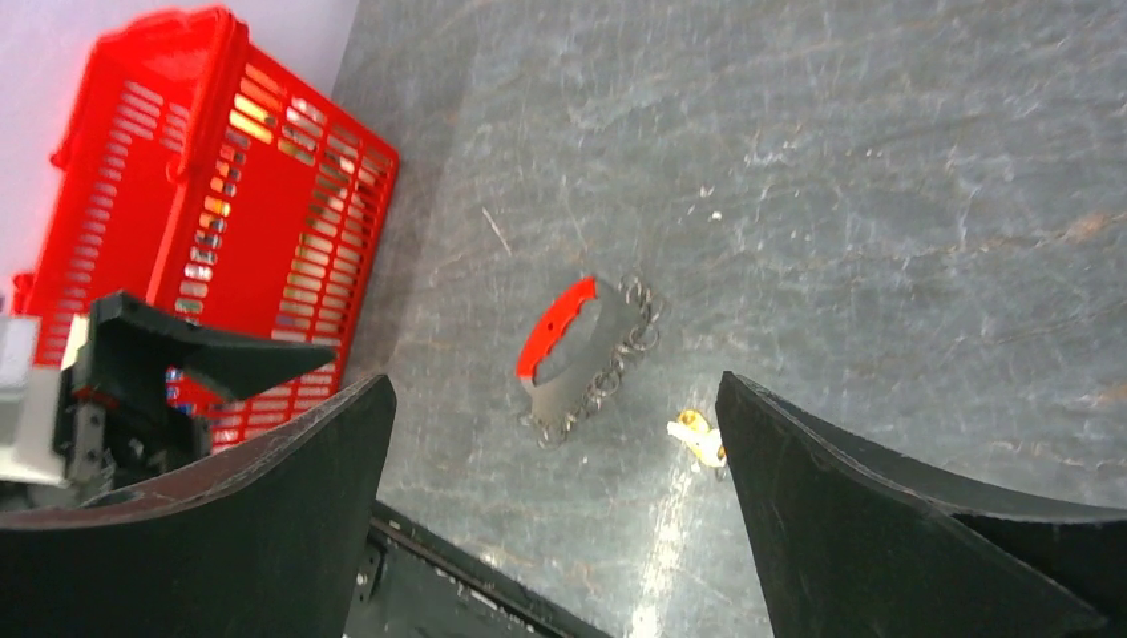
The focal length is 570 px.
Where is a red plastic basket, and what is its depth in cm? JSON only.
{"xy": [225, 193], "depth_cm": 51.4}
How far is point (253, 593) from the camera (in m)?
0.082
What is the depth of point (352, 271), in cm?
66.3
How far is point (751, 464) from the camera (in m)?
0.125
